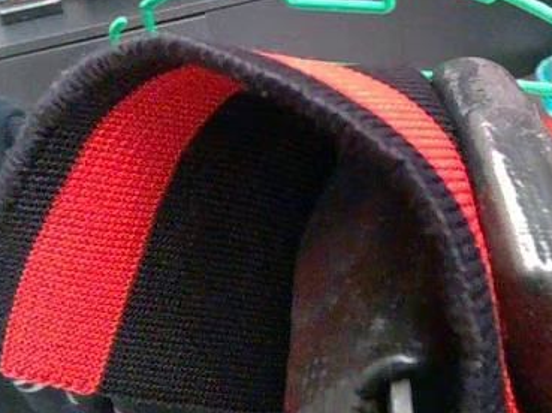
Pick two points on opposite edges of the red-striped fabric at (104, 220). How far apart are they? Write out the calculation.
Actual size ≈ 1.3 cm
Endpoints: (57, 198), (145, 240)
Size in the image = √((145 - 57)² + (240 - 198)²) = 98 px
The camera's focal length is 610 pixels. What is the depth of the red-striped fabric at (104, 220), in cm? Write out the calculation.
Distance = focal length × actual size / size in the image = 610 × 1.3 / 98 = 8.1 cm
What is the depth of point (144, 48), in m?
0.06
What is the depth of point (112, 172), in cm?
7.7
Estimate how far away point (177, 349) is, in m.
0.09
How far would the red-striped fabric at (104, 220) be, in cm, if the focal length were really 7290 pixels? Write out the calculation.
Distance = focal length × actual size / size in the image = 7290 × 1.3 / 98 = 96.7 cm
